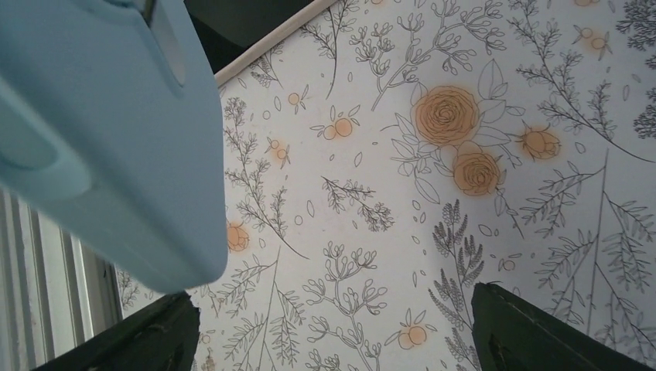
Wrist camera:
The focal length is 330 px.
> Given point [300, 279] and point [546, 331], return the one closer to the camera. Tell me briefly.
Point [546, 331].
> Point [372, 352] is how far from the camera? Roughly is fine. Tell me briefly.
Approximately 203mm.
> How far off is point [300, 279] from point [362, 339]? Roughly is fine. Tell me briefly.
Close to 54mm.
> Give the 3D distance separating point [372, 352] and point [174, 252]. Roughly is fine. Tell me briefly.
Just about 183mm.
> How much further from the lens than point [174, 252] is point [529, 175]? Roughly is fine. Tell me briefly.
140mm behind.
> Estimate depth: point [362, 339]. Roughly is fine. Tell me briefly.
About 206mm.
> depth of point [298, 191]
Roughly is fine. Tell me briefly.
Close to 226mm.
